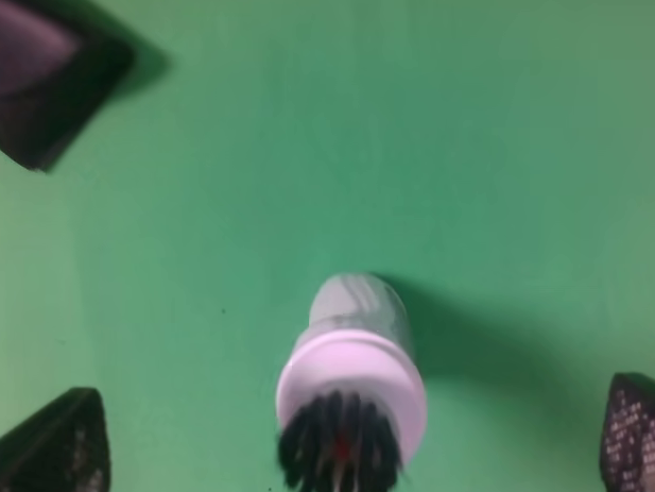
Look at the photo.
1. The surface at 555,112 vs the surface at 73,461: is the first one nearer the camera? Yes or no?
No
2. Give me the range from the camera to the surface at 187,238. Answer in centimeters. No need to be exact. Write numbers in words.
Twenty-nine centimetres
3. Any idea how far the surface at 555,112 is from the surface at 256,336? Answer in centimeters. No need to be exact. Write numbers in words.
Sixteen centimetres
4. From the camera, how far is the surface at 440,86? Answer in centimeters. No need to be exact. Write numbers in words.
Twenty-eight centimetres
